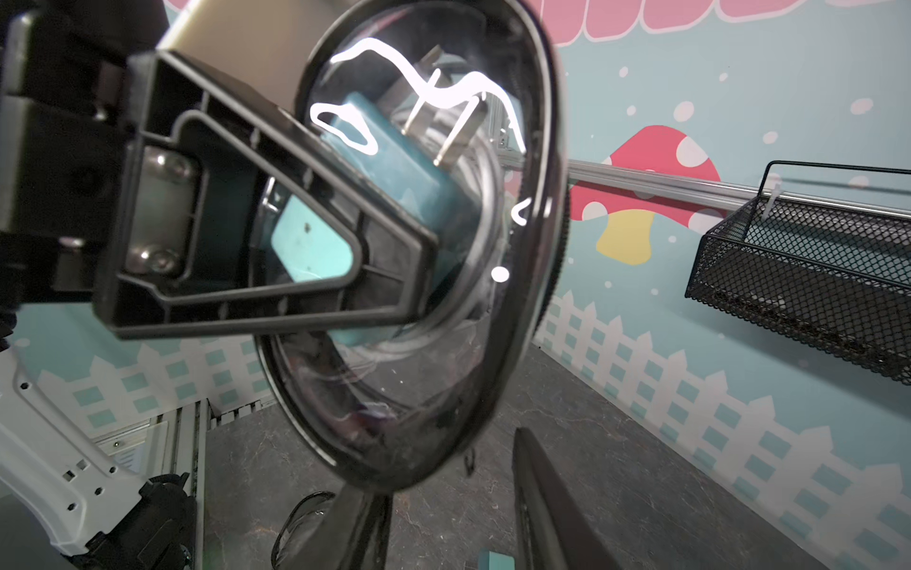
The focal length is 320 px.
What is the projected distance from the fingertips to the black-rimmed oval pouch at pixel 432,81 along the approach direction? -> 0.017 meters.
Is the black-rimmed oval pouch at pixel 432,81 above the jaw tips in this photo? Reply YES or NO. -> YES.
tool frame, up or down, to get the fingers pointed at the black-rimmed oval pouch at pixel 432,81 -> Up.
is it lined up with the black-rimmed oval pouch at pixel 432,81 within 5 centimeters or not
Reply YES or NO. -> NO.
